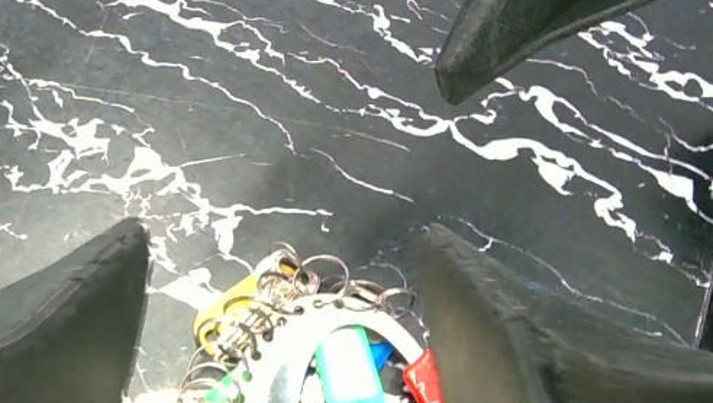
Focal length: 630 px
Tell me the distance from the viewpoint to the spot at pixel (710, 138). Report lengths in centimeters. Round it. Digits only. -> 35
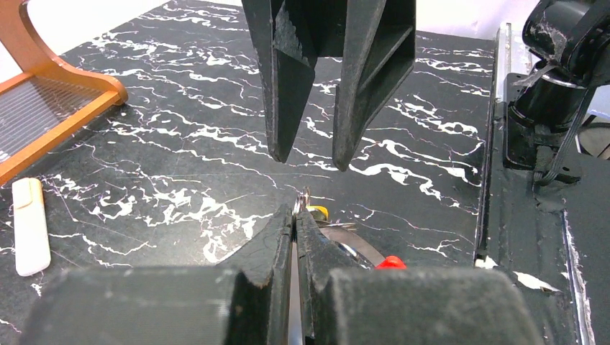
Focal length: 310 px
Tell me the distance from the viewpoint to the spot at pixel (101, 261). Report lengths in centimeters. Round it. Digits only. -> 27
